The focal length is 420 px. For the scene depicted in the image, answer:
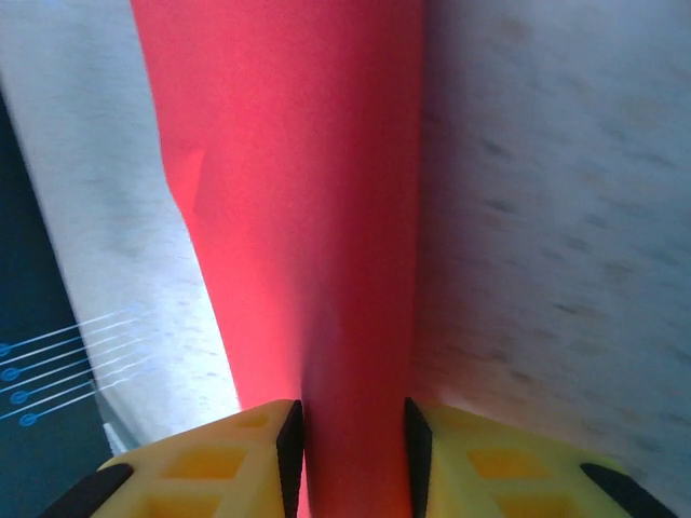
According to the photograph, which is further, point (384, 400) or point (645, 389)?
point (384, 400)

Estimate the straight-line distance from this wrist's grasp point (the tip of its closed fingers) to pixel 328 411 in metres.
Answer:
0.006

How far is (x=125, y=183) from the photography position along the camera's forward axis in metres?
0.245

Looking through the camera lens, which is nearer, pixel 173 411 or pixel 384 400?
pixel 384 400

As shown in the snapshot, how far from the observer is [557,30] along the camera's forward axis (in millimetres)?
64

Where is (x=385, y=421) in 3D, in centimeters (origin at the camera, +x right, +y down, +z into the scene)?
(0.8, 3.4, 9.1)

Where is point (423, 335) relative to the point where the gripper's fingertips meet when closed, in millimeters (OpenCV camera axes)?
(17, -17, 10)

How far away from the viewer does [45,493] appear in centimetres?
62.5

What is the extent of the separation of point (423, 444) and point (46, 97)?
40.5cm

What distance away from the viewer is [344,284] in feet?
0.308

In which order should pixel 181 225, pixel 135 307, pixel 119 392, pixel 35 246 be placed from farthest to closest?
1. pixel 35 246
2. pixel 119 392
3. pixel 135 307
4. pixel 181 225

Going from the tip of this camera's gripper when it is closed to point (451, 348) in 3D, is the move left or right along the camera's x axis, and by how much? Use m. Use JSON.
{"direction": "right", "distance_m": 0.023}

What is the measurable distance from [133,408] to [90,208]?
22.5 cm

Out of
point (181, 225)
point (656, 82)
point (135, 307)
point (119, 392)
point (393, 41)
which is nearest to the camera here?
point (656, 82)

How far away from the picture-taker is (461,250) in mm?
88

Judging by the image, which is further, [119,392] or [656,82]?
[119,392]

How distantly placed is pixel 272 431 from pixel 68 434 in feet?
2.387

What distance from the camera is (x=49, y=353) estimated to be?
0.598 metres

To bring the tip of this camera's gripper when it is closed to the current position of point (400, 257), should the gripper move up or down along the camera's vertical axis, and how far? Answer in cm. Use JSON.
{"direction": "up", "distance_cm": 3.6}

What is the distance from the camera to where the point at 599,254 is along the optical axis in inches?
2.70

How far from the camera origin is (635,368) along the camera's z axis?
0.069m

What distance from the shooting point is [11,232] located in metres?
0.549

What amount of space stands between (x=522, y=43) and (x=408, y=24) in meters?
0.023

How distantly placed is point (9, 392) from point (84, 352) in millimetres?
99

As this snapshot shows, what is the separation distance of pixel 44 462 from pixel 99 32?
2.171 feet

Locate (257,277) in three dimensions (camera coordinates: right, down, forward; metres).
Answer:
(-0.028, 0.005, 0.132)

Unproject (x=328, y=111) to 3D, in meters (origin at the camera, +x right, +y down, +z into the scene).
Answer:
(-0.004, -0.032, 0.089)
